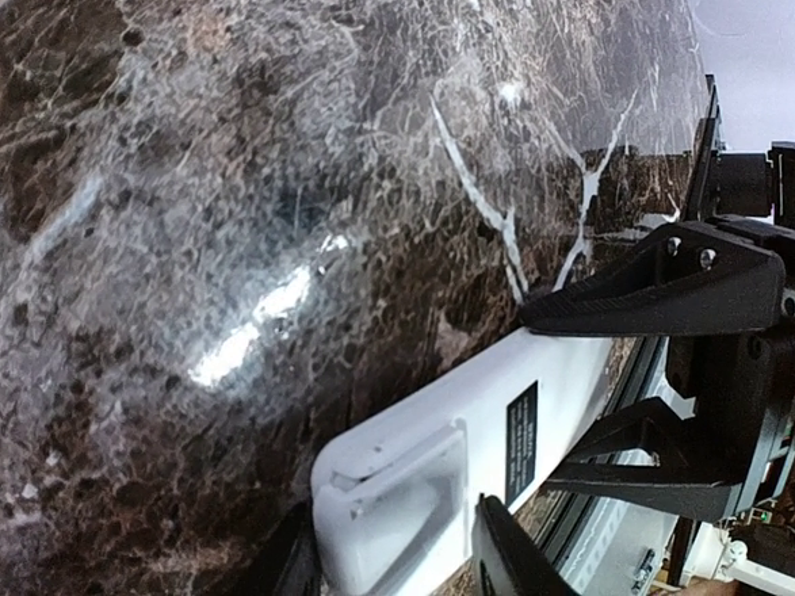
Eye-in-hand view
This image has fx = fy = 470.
> can u tell if the black label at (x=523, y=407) is left or right of gripper
Right
> In gripper-forward terms, how far away is the black label from the tips?
3.1 cm
